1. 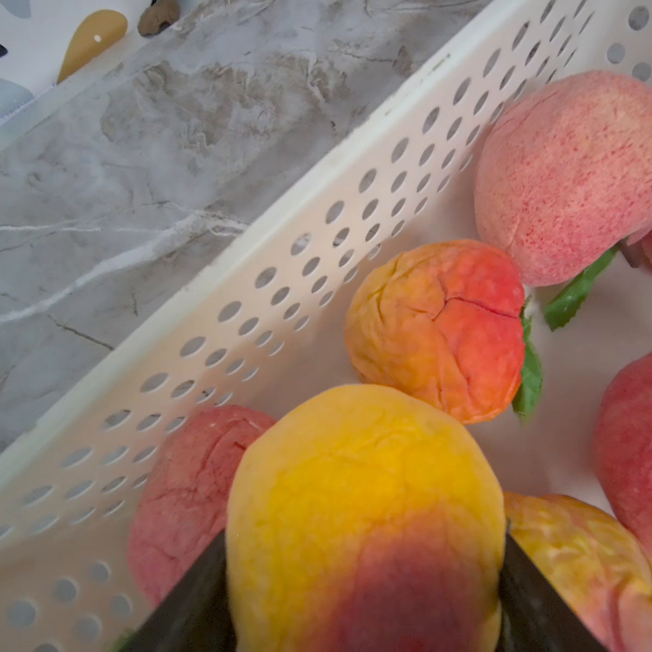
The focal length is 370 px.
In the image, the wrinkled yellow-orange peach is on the right.
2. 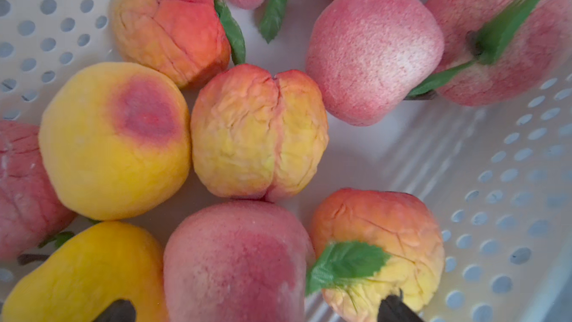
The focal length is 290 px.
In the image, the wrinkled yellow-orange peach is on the left.
